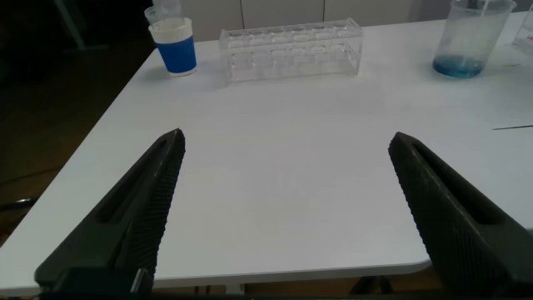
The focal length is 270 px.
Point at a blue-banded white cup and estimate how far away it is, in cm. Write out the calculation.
Position in the image: (171, 36)
Edge pixels: (169, 19), (176, 75)
Apparent size = √((176 - 169)² + (75 - 19)²) = 56 px
Actual size ≈ 9.9 cm
Distance from the camera = focal length · actual size / apparent size = 270 · 9.9 / 56 = 47.7 cm
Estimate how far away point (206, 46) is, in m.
0.64
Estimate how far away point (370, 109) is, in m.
0.39
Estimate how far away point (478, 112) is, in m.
0.36
